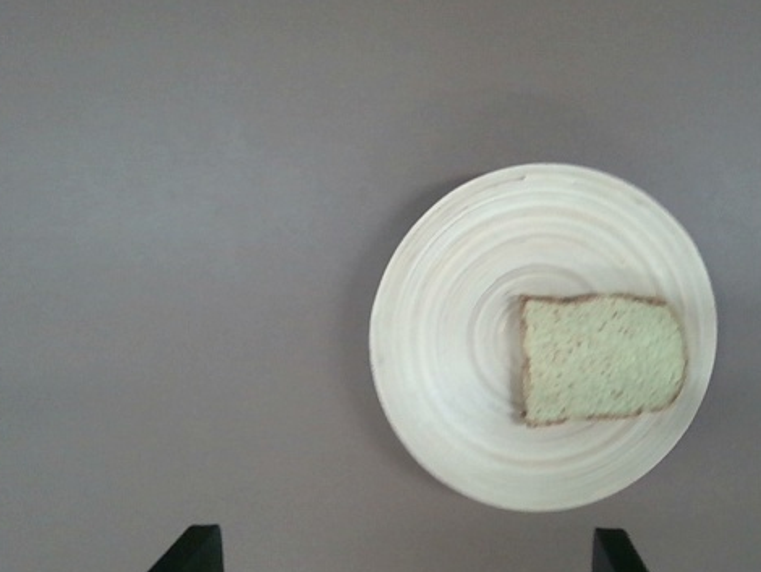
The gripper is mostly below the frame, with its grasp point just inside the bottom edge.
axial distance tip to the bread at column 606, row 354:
39 centimetres
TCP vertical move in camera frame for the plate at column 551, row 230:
Up
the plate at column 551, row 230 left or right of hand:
Right
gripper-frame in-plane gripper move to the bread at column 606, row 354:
15 centimetres to the right / 1 centimetre up
